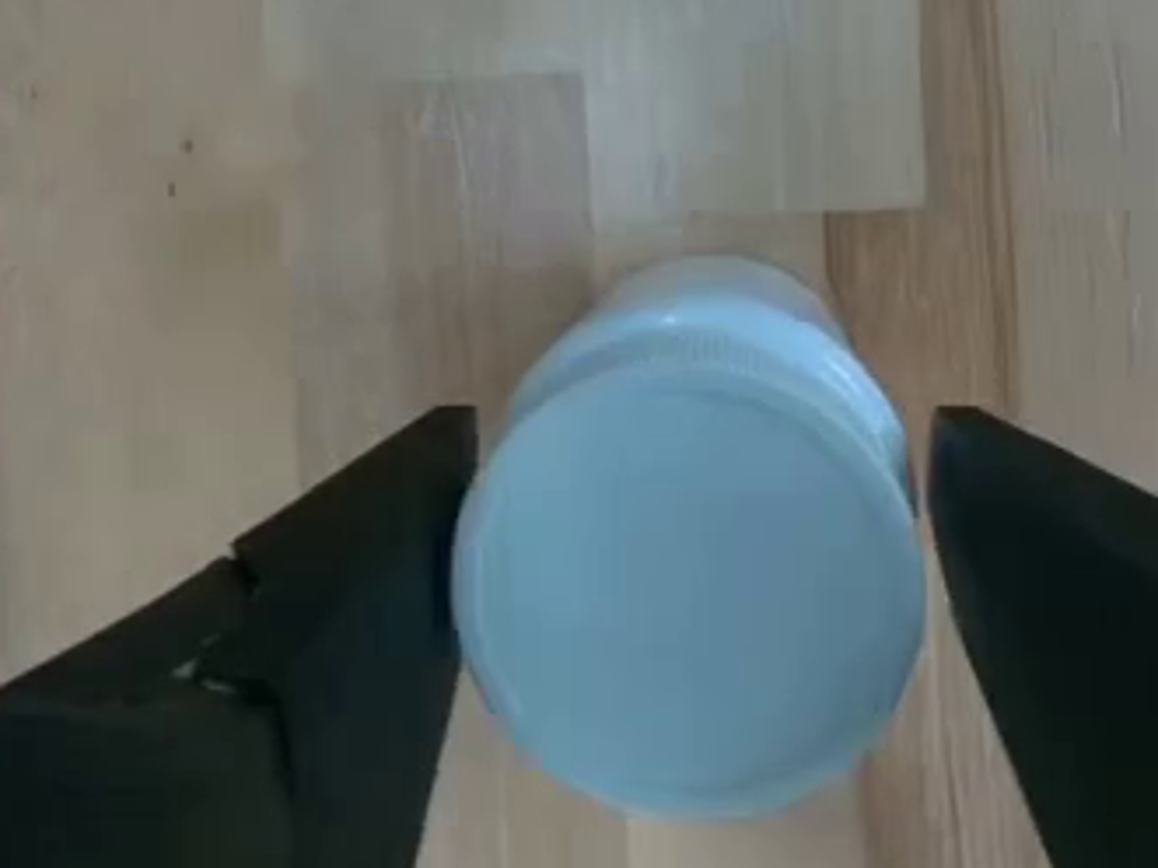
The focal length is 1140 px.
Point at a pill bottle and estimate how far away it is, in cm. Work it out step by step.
Pixel: (690, 579)
Endpoints: (456, 537), (918, 537)
Apparent size = 918 - 456 = 462 px
True size ~ 3.4 cm
Depth = focal length * true size / apparent size = 1140 * 3.4 / 462 = 8.4 cm
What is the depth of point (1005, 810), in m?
0.15
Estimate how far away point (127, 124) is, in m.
0.16
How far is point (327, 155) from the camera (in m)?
0.16
